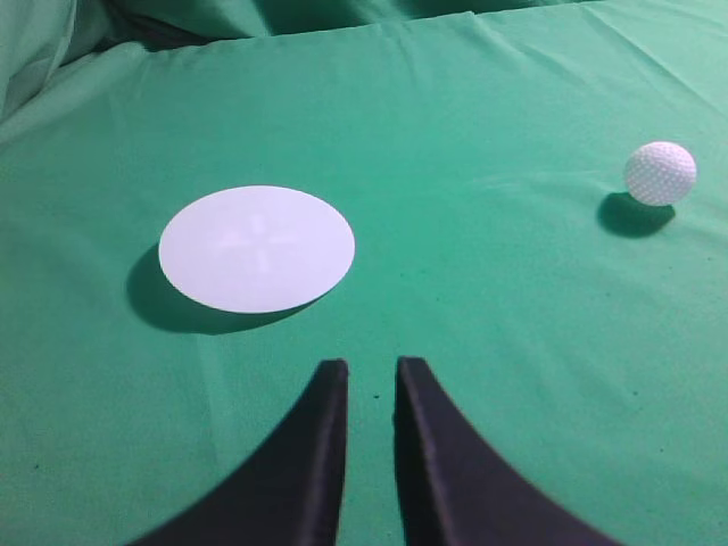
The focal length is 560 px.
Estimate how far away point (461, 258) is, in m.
0.313
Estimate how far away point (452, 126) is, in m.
0.421
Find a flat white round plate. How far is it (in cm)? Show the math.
Location: (256, 249)
Edges: (158, 249), (354, 249)
Apparent span = 354 - 158 = 196 px
Actual span ≈ 10.9 cm
Depth = focal length · actual span / apparent span = 560 · 10.9 / 196 = 31.1 cm
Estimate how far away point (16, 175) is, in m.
0.395
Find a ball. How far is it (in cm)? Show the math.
Location: (661, 174)
Edges: (660, 141), (660, 206)
Apparent span = 206 - 141 = 65 px
Actual span ≈ 3.8 cm
Depth = focal length · actual span / apparent span = 560 · 3.8 / 65 = 32.7 cm
